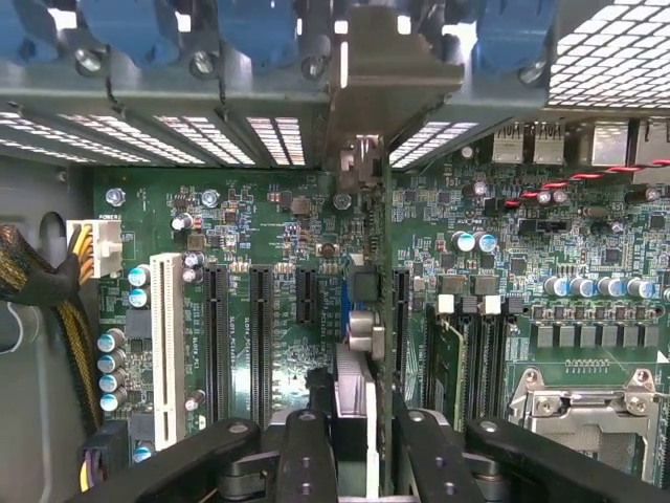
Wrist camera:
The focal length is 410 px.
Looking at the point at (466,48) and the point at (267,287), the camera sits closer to the point at (466,48).
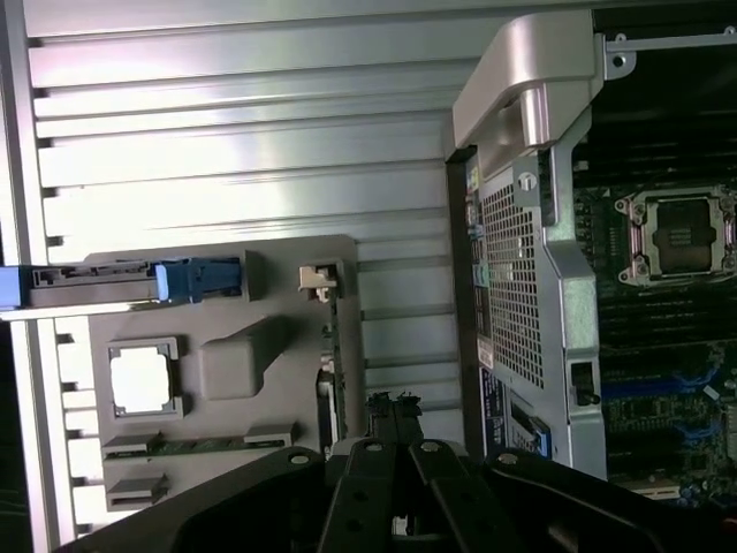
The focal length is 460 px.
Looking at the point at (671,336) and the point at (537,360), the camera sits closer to the point at (537,360).
